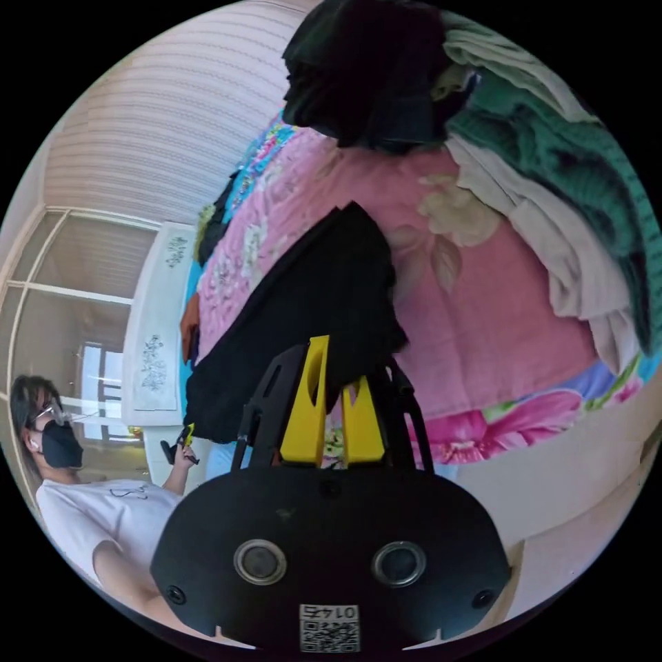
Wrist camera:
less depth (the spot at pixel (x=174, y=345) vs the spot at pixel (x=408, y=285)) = The spot at pixel (x=408, y=285).
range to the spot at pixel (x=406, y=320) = 18 cm.
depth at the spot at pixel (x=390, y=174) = 19 cm.
